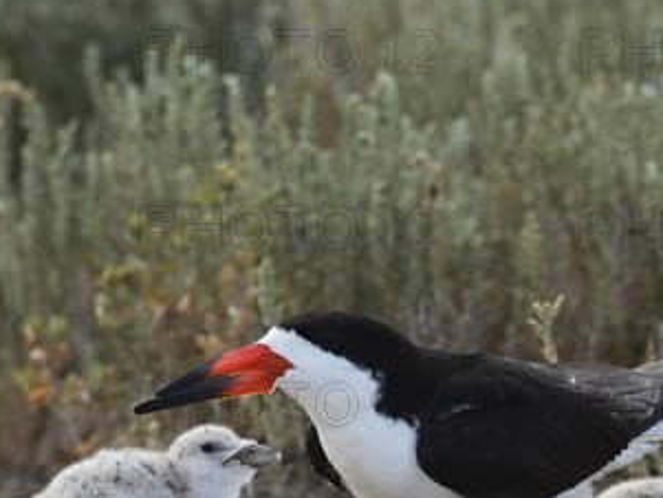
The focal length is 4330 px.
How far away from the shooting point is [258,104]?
59.3 ft

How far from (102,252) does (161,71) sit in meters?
4.59

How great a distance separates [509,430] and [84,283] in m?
4.34

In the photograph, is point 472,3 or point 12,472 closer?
point 12,472

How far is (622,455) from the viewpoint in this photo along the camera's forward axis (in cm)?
1161

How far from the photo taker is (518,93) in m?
15.6

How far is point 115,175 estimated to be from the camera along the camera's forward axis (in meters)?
14.9

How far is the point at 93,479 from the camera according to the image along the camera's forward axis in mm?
10796

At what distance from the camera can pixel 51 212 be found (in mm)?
15132

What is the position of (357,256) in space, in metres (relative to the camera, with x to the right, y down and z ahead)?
(0.09, 0.03, 14.18)

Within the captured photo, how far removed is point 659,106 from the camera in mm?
14921

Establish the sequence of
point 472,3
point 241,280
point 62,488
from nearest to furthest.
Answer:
1. point 62,488
2. point 241,280
3. point 472,3

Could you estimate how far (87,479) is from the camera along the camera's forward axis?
10788 millimetres

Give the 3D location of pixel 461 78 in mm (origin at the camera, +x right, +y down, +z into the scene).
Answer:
(518, -680, 17269)

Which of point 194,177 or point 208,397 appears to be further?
point 194,177

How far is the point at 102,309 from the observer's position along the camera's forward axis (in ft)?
45.8

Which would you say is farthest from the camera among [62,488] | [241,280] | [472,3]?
[472,3]

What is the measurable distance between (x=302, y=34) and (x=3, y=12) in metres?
1.36

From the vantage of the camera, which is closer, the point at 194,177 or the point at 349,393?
the point at 349,393

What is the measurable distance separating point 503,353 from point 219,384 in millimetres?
3507

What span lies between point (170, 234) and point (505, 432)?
11.6 ft

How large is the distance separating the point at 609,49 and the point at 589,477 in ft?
19.1

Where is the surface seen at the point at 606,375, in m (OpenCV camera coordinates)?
(0.75, 0.35, 11.82)
